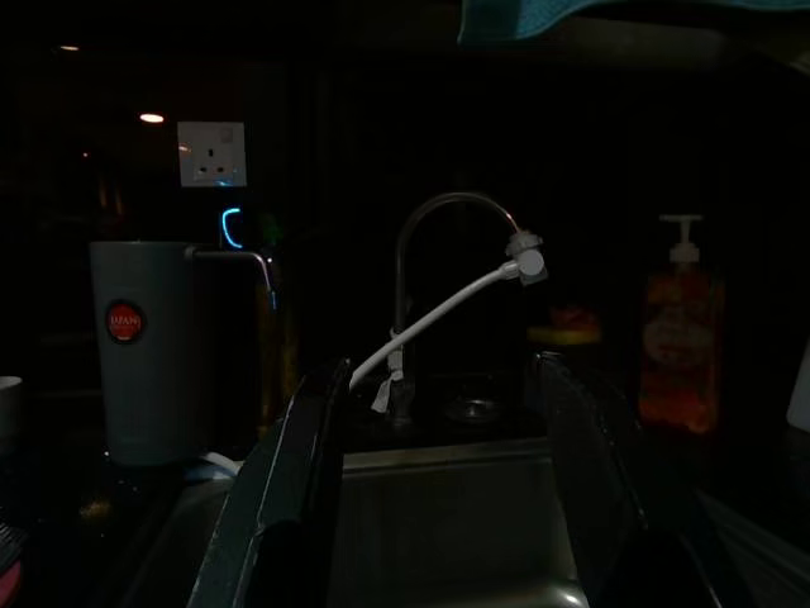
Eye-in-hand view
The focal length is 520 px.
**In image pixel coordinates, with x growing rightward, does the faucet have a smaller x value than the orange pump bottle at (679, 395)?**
yes

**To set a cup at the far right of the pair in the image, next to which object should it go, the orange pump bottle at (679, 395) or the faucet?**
the orange pump bottle

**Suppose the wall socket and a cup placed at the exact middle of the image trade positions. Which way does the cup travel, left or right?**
left

